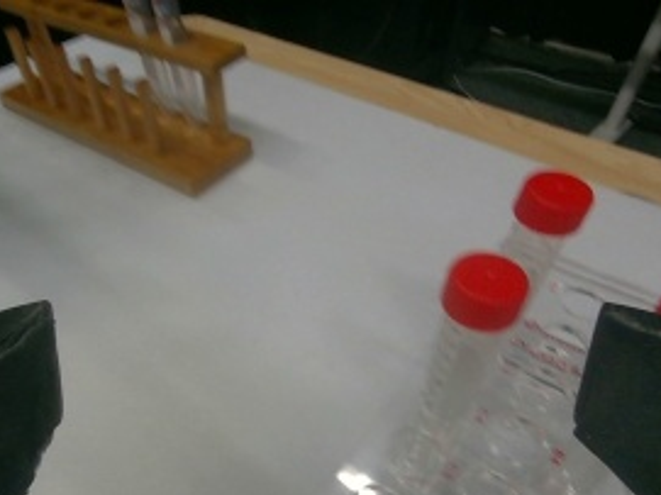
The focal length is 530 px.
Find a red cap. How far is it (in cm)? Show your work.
Location: (489, 284)
Endpoints: (447, 278), (520, 305)
Apparent size = sqrt((520 - 447)^2 + (305 - 278)^2) = 78 px
Real size ≈ 1.9 cm
Depth = focal length * real size / apparent size = 530 * 1.9 / 78 = 12.9 cm
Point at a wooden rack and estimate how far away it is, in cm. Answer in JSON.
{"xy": [181, 149], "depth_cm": 39.2}
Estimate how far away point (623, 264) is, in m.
0.316
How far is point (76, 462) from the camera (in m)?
0.241
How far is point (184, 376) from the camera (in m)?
0.272
